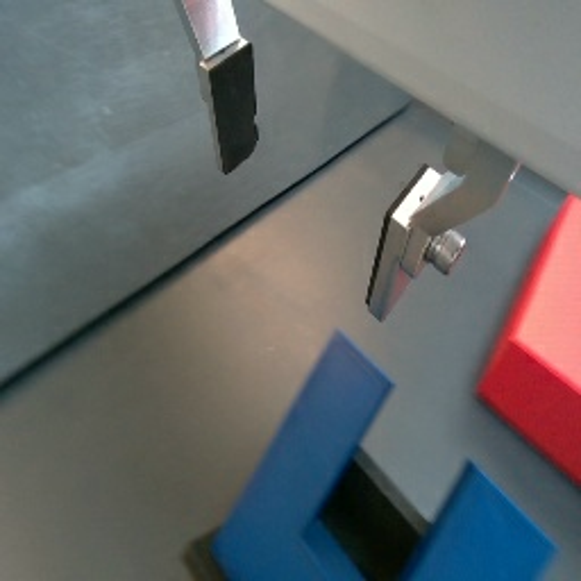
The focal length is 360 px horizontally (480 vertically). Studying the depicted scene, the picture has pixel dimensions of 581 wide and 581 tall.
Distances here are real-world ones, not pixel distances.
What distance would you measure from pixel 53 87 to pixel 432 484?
33.4 cm

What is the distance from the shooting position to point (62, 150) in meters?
0.252

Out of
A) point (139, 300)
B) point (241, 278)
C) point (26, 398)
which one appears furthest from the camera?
point (241, 278)

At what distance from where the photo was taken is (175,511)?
202 millimetres

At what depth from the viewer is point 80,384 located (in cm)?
23.6

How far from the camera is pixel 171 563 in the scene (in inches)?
7.41

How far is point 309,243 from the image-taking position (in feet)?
1.110

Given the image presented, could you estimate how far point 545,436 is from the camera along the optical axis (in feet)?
0.787

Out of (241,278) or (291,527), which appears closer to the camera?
(291,527)

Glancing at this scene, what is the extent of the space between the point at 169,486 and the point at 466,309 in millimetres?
266

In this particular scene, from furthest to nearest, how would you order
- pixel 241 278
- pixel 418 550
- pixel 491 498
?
pixel 241 278, pixel 418 550, pixel 491 498

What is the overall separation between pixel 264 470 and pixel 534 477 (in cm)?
19.7

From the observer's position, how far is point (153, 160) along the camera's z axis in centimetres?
29.0

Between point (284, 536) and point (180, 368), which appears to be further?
point (180, 368)

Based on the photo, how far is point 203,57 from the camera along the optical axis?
119 mm

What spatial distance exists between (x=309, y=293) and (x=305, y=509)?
0.166 m

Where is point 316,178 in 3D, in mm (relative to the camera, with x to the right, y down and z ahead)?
(36, -94, 398)

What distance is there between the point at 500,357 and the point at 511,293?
12.0cm

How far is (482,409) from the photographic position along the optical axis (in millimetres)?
263

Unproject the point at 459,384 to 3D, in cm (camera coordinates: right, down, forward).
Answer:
(13.5, 5.5, 27.2)

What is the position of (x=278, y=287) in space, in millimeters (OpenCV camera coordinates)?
(-5, -2, 305)

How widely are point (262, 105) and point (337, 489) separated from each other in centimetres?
28.2

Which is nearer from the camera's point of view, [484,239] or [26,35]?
[26,35]
